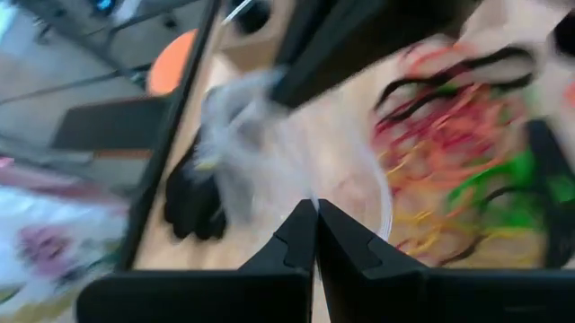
| the spot at x=225, y=222 depth value | 0.362 m. |
| closer one (the spot at x=543, y=134, the spot at x=90, y=41) | The spot at x=543, y=134. |
| depth order the spot at x=534, y=88 vs the spot at x=323, y=53 - farther | The spot at x=534, y=88. |
| lens-to-spot at x=482, y=42 distance | 0.306 m. |
| camera range to the spot at x=280, y=103 | 0.118 m. |
